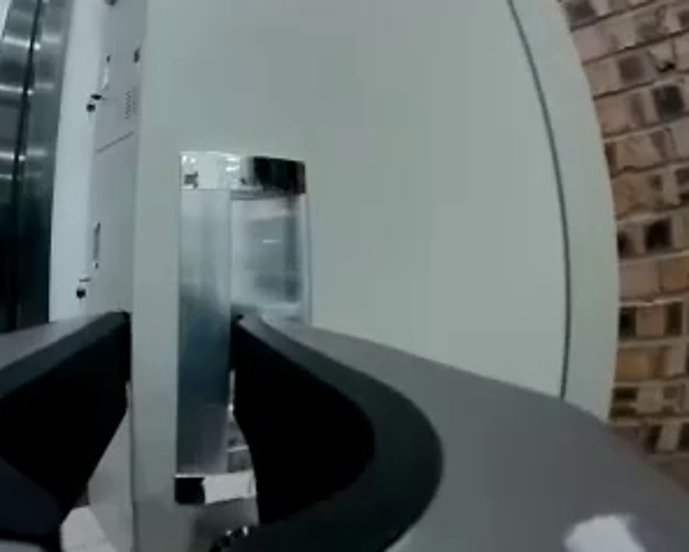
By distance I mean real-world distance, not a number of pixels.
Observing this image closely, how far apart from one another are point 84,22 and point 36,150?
404 millimetres

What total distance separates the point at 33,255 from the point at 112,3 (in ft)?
2.442

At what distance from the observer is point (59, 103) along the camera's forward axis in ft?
1.976

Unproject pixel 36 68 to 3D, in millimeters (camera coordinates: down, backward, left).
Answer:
(-500, -547, 760)

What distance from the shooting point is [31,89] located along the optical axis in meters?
0.559

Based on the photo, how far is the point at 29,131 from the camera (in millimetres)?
582

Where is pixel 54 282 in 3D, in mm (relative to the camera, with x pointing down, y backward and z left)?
(65, -671, 668)

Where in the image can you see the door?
(373,178)

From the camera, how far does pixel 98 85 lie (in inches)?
25.73

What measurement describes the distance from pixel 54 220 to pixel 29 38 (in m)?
0.584

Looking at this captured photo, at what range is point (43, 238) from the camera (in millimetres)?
653

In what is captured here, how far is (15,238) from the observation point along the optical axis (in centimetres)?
64.8

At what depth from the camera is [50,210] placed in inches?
25.72

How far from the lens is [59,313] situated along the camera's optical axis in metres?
0.689

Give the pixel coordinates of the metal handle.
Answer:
(206,320)
